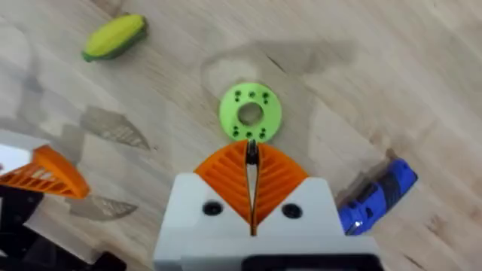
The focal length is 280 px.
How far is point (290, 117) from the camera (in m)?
0.408
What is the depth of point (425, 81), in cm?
39.6
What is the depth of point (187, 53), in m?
0.376
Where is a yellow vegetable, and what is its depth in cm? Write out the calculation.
Position in the image: (114, 38)
Edges: (83, 58), (145, 17)
Size in the image = sqrt((145 - 83)**2 + (58 - 17)**2) = 74 px
Actual size ~ 9.3 cm
Depth = focal length * actual size / size in the image = 280 * 9.3 / 74 = 35.2 cm
